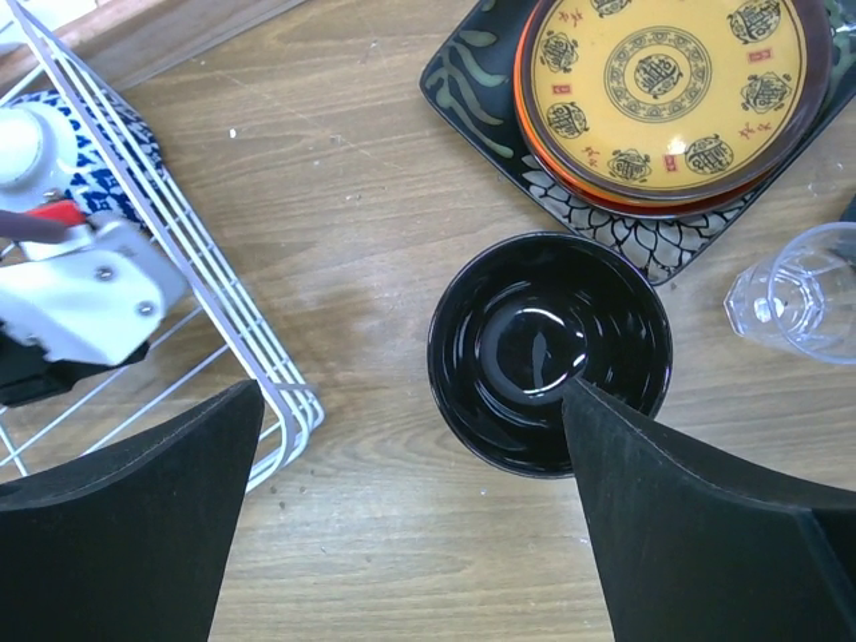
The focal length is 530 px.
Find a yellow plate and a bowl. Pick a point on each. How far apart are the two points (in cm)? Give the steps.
Yellow plate: at (661, 99), depth: about 28.3 cm
Bowl: at (549, 308), depth: about 28.7 cm
Gap in the image plane: about 12.9 cm
Depth gap = 28.7 - 28.3 = 0.4 cm
Straight-line distance = sqrt(gap in the image plane^2 + depth gap^2) = sqrt(12.9^2 + 0.4^2) = 12.9 cm
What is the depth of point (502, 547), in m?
0.319
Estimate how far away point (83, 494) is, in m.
0.075
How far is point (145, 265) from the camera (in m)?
0.199
